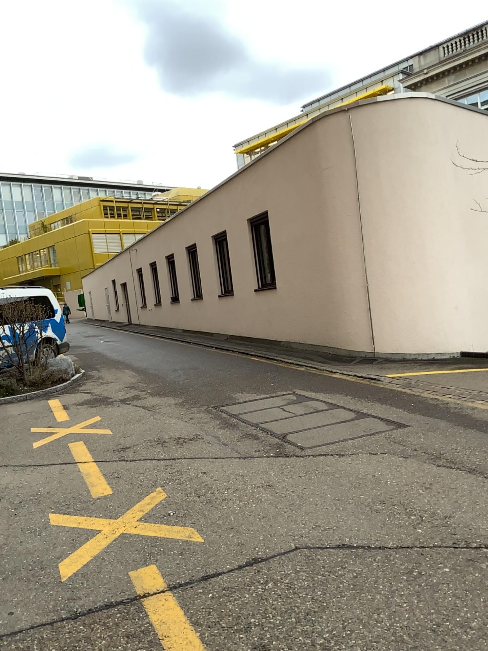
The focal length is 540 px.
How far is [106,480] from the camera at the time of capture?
4215 millimetres

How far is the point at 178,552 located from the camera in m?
3.01

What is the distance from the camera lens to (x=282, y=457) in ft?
14.7

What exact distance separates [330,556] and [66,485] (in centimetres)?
227

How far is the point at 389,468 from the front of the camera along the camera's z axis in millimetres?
4023

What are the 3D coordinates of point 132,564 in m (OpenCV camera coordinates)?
(-0.60, 1.33, 2.91)

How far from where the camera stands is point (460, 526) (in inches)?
119

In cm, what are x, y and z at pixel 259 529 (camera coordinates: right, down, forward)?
(10, 125, 321)

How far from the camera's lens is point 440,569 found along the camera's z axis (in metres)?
2.62

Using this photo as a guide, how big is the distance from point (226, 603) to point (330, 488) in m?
1.44

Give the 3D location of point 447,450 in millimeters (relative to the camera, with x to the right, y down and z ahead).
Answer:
(1626, 1047, 4293)

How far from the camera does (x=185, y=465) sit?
4.45m

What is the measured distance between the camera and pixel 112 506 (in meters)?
3.76

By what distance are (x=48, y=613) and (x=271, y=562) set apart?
3.60 ft

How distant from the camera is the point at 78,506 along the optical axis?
3.80 m
